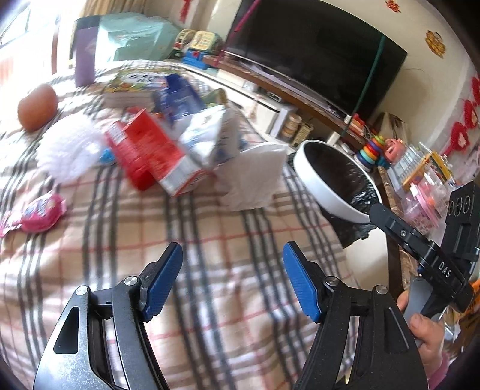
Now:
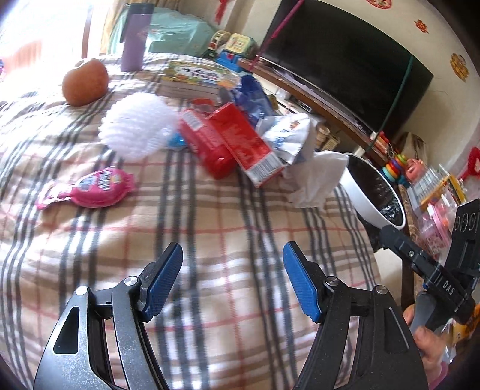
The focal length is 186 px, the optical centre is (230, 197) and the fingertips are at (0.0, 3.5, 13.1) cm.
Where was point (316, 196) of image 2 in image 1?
[256, 195]
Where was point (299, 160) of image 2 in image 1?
[225, 158]
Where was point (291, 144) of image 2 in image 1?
[204, 143]
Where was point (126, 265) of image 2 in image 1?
[62, 283]
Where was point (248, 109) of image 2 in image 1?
[173, 111]
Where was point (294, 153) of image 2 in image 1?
[206, 153]
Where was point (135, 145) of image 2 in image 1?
[62, 170]
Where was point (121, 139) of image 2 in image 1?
[51, 166]
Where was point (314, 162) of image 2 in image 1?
[243, 158]
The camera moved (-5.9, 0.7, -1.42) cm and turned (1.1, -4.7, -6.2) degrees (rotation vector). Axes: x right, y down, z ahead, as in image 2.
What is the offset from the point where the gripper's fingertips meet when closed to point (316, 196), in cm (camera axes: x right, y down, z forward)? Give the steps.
Same point in image 1: (256, 195)
Lens distortion: too large to triangulate
Depth ~ 20.2 cm
Right of the camera ~ 10.1 cm
Down from the camera ~ -0.1 cm
Offset = (right, down, depth) - fingertips = (10.1, -0.1, 20.2) - (0.0, 3.5, 13.1) = (10.1, -3.6, 7.1) cm
Between the fingers? no
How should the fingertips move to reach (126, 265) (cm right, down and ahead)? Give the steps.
Same point in image 1: (62, 283)
Lens distortion: too large to triangulate
Depth ~ 11.3 cm
Right of the camera ~ -7.6 cm
Down from the camera ~ 4.9 cm
Offset = (right, down, depth) - fingertips = (-7.6, 4.9, 11.3) - (0.0, 3.5, 13.1) = (-7.6, 1.4, -1.8) cm
Between the fingers? no
